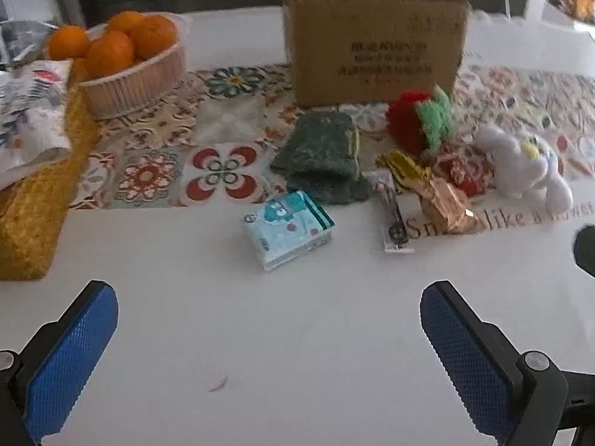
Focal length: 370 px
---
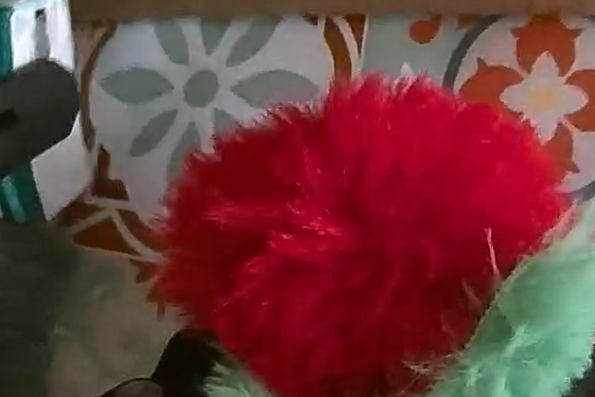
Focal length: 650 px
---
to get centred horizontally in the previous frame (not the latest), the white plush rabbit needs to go left.
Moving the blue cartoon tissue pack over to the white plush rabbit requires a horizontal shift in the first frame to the right.
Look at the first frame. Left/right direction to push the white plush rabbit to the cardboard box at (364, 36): left.
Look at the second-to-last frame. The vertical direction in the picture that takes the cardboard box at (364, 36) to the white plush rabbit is down.
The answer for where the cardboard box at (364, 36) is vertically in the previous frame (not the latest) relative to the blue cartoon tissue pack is up.
